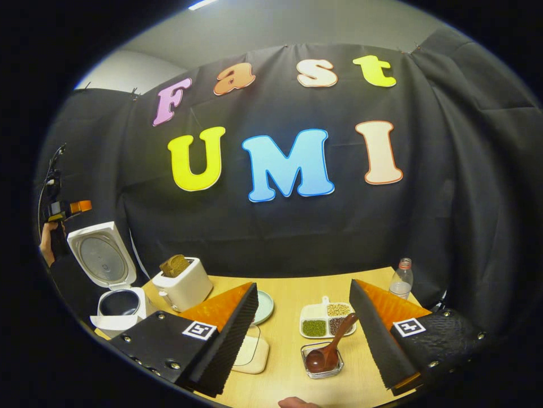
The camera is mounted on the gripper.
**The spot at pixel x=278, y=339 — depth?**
About 0.346 m from the camera.

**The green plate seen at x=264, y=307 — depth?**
About 0.484 m from the camera.

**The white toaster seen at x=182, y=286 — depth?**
About 0.462 m from the camera.

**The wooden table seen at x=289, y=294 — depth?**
About 0.541 m from the camera.

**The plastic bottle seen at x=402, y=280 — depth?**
About 0.293 m from the camera.

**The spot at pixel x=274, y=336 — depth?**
About 0.361 m from the camera.

